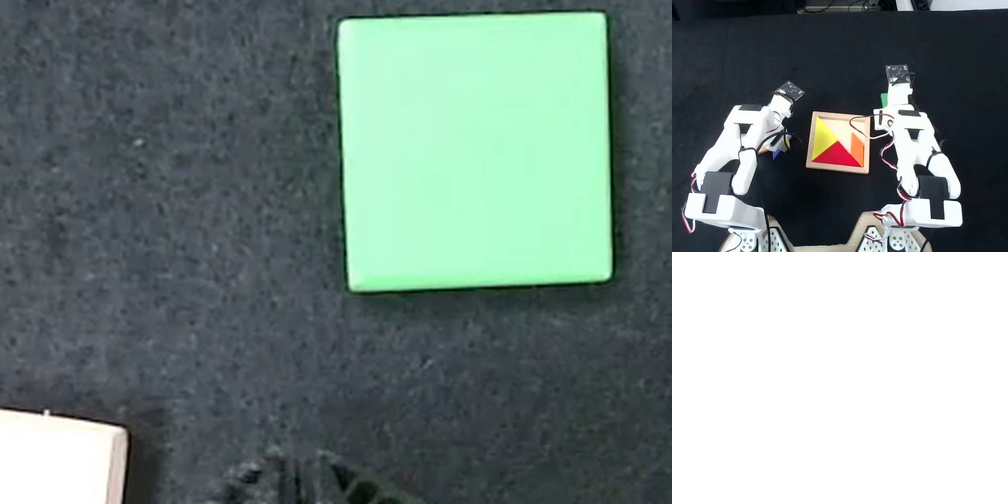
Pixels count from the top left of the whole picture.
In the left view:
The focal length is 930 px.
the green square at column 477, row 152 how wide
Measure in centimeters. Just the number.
3.6
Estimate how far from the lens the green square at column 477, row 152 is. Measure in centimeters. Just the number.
12.5
